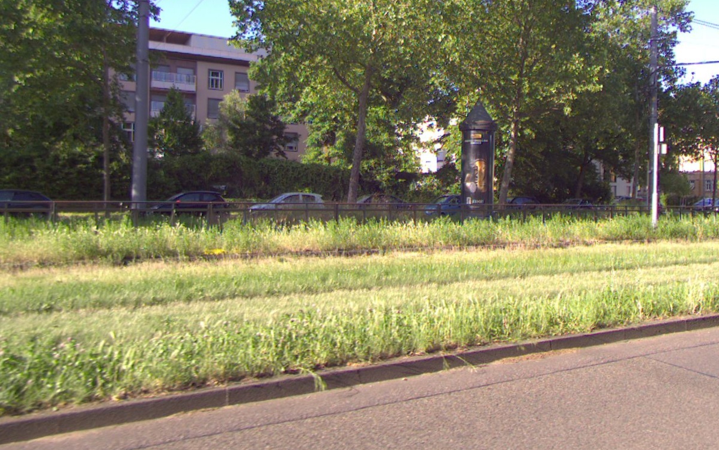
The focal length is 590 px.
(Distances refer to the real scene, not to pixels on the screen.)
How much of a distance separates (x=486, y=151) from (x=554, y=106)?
8.03m

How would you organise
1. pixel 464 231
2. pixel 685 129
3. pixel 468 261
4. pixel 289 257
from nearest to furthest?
pixel 468 261, pixel 289 257, pixel 464 231, pixel 685 129

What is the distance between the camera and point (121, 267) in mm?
9160

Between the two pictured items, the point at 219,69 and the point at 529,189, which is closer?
the point at 529,189

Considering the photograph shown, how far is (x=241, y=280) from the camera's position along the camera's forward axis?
781 cm

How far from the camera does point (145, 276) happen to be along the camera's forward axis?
7.53 meters

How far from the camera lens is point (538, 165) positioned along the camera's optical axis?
5434 cm

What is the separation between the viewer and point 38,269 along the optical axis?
8790 mm

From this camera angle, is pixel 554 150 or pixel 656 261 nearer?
pixel 656 261

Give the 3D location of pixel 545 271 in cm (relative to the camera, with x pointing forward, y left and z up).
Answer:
(978, -307, -73)

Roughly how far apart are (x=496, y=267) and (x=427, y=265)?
1.10 metres

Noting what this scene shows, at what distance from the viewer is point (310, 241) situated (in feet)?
39.7

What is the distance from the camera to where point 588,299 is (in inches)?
248

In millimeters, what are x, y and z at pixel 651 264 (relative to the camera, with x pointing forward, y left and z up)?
(10445, -5167, -664)

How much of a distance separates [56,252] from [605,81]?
87.7 ft

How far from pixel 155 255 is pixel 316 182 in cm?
3202

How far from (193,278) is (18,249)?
396 cm

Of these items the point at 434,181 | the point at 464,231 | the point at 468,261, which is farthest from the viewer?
the point at 434,181

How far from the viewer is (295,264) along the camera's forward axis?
32.6ft

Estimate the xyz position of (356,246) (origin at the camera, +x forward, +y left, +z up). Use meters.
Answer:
(12.11, 0.06, -0.42)

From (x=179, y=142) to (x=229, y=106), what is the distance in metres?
12.1

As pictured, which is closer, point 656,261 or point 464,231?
point 656,261

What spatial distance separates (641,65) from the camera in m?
35.7
